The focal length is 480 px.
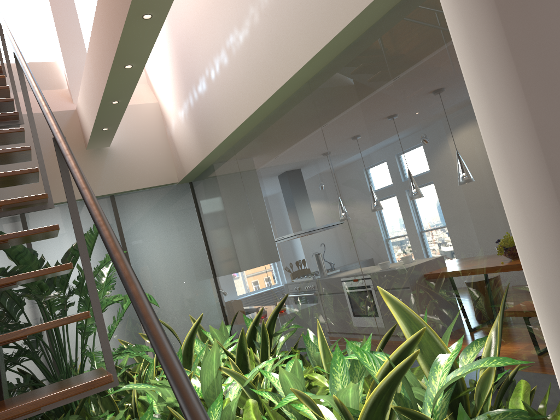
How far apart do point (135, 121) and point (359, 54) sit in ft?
9.46

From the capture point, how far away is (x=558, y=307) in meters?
0.68

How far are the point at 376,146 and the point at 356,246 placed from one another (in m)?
0.60

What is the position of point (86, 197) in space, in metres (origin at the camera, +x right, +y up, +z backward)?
(-0.41, 0.03, -1.04)

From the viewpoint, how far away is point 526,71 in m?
0.65

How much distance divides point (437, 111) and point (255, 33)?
1345 millimetres

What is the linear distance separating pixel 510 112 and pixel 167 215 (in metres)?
4.25

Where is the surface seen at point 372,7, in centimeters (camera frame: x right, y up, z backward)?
(39, 86, -206)

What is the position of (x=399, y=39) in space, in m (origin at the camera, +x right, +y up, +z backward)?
(0.52, 0.74, -2.11)

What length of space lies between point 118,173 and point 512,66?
4.22m

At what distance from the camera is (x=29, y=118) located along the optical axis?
2095 mm

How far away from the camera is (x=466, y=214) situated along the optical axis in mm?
1983

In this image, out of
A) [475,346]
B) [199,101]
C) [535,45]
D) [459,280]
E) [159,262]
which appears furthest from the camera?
[159,262]

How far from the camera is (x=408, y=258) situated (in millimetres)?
2333

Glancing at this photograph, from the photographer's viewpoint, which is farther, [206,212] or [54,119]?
[206,212]

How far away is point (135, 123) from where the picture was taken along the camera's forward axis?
4.63 meters

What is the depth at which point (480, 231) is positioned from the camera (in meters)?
1.94

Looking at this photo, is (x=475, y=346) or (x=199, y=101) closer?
(x=475, y=346)

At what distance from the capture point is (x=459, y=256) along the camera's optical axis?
2.06 m

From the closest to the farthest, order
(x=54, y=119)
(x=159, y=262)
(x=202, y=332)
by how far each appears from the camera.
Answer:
(x=54, y=119), (x=202, y=332), (x=159, y=262)

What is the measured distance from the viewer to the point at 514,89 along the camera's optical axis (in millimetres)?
664

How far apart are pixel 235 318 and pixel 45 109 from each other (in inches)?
125

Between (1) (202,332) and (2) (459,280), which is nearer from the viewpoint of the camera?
(2) (459,280)
